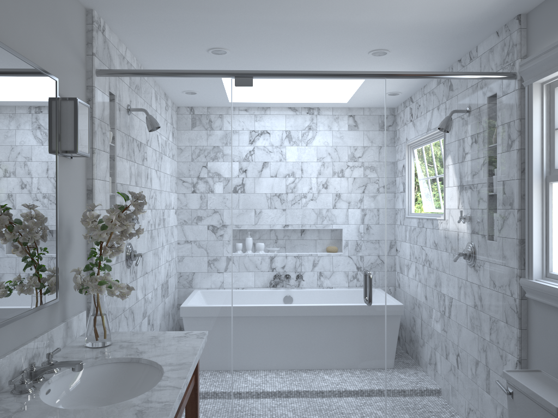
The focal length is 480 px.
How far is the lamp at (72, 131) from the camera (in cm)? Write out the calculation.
Edge pixels: (74, 98), (74, 156)
Actual size ~ 27.1 cm
Size in pixels = 156 - 98 = 58 px
Depth = focal length * actual size / size in pixels = 480 * 27.1 / 58 = 224.3 cm
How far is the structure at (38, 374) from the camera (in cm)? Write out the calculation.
Edge pixels: (11, 393), (83, 362)
Actual size ~ 28.7 cm
Size in pixels = sqrt((83 - 11)**2 + (393 - 362)**2) = 78 px
Depth = focal length * actual size / size in pixels = 480 * 28.7 / 78 = 176.6 cm
